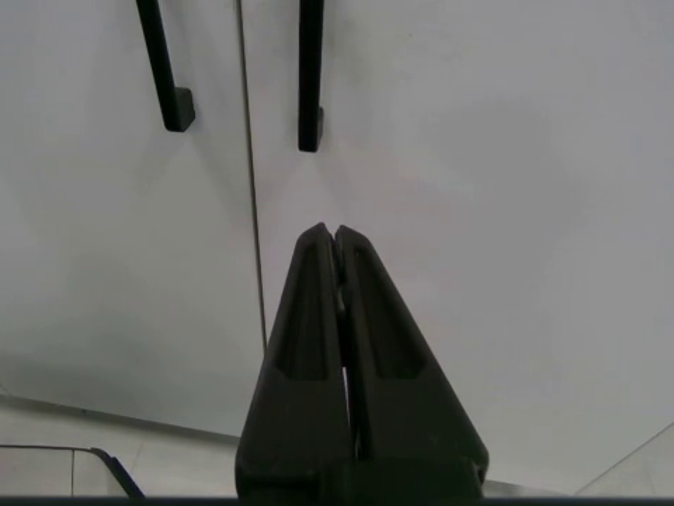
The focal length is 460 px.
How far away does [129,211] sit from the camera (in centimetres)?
31.2

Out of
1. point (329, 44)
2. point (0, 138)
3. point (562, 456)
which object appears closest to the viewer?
point (329, 44)

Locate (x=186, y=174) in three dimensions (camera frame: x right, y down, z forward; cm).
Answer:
(-9.6, -4.9, 28.1)

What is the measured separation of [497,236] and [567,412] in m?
0.26

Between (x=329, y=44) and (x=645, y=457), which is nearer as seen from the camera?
(x=329, y=44)

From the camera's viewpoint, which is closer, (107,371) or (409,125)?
(409,125)

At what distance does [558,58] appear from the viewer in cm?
20.1

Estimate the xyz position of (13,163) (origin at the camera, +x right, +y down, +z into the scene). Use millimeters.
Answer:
(-219, -60, 289)

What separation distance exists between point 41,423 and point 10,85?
25.08 inches

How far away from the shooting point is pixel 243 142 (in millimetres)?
256

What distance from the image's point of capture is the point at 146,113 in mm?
247

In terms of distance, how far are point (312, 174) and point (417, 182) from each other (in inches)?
2.34

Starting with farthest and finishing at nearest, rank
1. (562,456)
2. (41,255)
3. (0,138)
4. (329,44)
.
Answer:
(562,456)
(41,255)
(0,138)
(329,44)

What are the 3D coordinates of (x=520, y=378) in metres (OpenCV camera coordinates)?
(0.159, 0.110, 0.409)

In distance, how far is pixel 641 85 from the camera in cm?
20.7

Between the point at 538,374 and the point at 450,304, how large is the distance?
12.7 cm

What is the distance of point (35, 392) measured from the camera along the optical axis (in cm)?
63.1

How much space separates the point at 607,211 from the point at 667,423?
0.28 metres

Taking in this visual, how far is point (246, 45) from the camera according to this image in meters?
0.21

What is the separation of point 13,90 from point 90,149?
2.00 inches

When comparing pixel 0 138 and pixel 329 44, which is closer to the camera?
pixel 329 44

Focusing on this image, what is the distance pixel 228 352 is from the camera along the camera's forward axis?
0.46 m

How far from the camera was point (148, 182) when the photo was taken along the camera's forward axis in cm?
28.8
